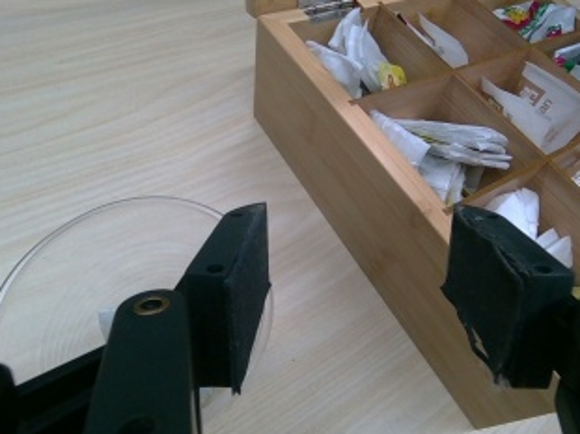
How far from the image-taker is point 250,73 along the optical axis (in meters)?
0.310

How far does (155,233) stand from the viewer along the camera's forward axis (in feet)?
0.442

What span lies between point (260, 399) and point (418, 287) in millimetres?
89

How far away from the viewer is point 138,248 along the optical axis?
0.447ft

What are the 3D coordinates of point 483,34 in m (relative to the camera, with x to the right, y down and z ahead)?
(0.130, -0.123, 0.260)

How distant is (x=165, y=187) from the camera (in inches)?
9.71

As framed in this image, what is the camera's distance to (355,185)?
19.8 centimetres

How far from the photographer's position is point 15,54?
0.972 ft

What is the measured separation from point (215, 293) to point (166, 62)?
0.279 meters

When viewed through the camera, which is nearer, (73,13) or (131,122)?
(131,122)

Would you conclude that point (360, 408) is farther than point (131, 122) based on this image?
No

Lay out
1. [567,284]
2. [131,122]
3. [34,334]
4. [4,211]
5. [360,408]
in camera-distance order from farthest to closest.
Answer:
1. [131,122]
2. [4,211]
3. [360,408]
4. [34,334]
5. [567,284]

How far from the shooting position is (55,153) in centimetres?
25.3

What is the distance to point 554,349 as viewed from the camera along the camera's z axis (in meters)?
0.071

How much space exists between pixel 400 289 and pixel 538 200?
0.268 feet

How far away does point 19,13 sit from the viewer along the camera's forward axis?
1.054 feet

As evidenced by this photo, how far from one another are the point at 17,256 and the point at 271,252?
0.127m

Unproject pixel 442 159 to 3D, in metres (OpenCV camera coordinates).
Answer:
(0.076, -0.029, 0.195)

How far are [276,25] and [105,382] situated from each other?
0.686ft

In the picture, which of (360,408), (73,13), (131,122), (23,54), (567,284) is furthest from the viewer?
(73,13)

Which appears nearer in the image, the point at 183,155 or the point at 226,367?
the point at 226,367

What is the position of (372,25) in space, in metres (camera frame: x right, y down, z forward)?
(0.052, -0.121, 0.251)

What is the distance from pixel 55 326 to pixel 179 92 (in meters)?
0.209
